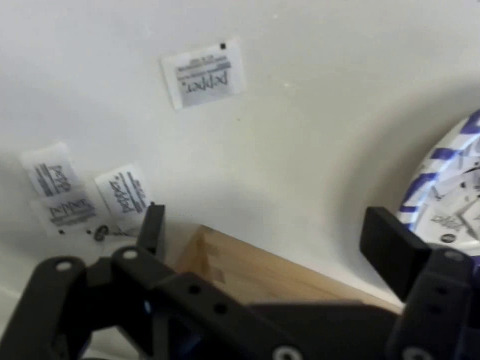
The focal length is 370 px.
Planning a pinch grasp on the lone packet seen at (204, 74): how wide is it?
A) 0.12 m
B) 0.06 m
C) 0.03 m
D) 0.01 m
C) 0.03 m
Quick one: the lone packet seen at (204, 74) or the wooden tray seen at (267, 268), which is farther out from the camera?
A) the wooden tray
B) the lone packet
A) the wooden tray
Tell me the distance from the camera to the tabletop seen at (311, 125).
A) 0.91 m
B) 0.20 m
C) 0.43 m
B) 0.20 m
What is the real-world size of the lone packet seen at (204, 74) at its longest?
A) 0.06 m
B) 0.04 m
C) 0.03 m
B) 0.04 m
